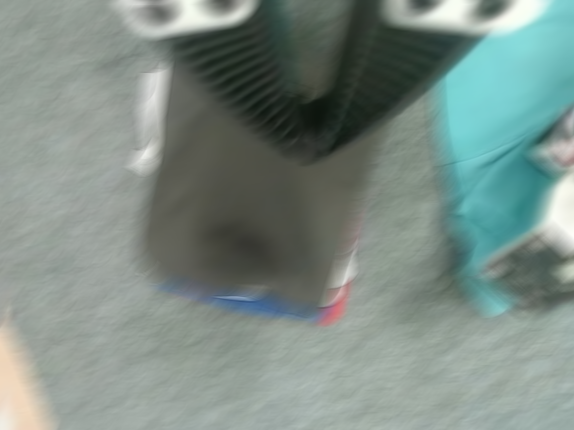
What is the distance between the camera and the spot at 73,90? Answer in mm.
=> 350 mm.
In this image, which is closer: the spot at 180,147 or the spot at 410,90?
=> The spot at 410,90.
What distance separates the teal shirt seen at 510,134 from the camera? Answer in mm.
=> 299 mm.
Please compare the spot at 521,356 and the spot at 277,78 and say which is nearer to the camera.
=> The spot at 277,78.
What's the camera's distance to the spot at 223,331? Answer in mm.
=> 369 mm.
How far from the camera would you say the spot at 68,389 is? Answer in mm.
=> 410 mm.
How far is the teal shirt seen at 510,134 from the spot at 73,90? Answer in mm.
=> 355 mm.
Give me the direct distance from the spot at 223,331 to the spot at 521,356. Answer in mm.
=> 250 mm.
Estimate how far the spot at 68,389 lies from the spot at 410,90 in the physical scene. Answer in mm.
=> 448 mm.
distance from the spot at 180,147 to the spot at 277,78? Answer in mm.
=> 180 mm.
